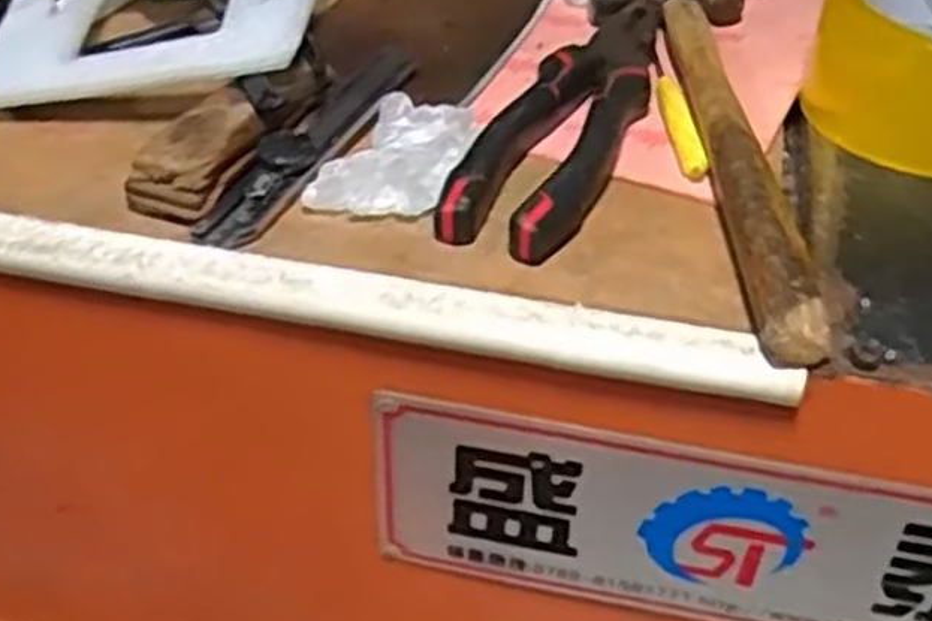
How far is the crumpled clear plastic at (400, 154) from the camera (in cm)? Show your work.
Endpoints: (301, 205), (471, 112)
True size ≈ 7.7 cm
Size in the image = √((471 - 301)² + (205 - 112)²) = 194 px
Focal length ≈ 1110 px
Depth = focal length · true size / size in the image = 1110 · 7.7 / 194 = 44.1 cm
